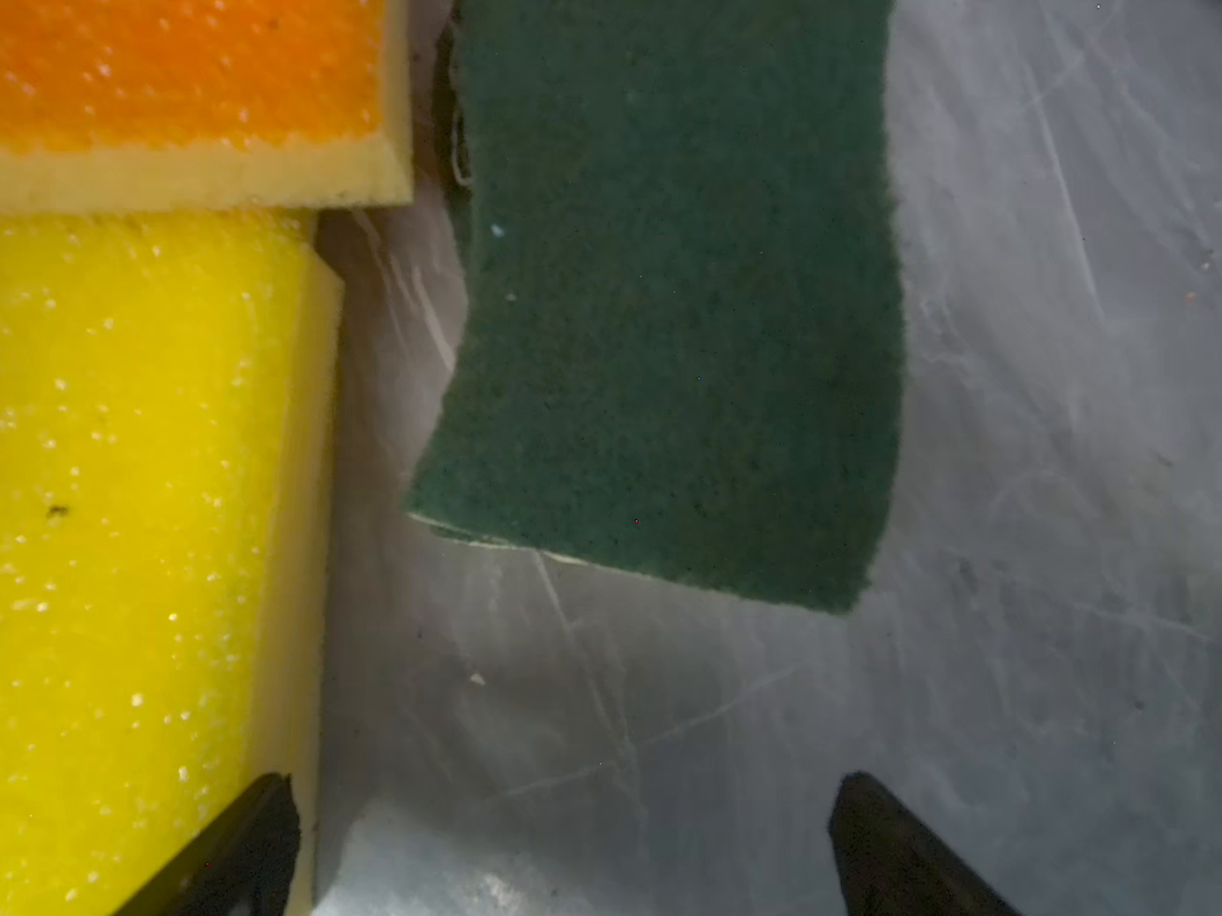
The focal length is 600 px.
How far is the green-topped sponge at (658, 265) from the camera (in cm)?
9.1
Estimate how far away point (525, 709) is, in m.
0.13
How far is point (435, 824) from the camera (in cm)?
12.5
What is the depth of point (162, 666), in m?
0.09
